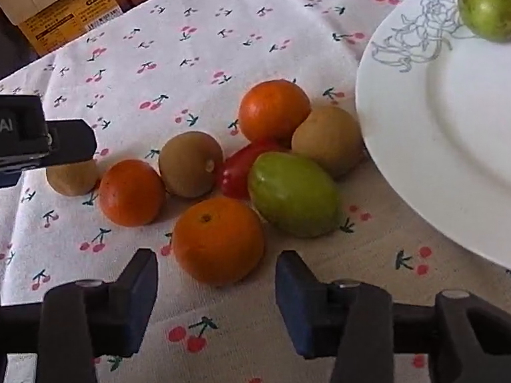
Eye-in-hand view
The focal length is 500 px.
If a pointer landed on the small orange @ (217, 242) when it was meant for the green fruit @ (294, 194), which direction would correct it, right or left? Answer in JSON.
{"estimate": "right"}
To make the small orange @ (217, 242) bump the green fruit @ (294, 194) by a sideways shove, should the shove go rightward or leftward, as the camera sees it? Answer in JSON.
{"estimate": "rightward"}
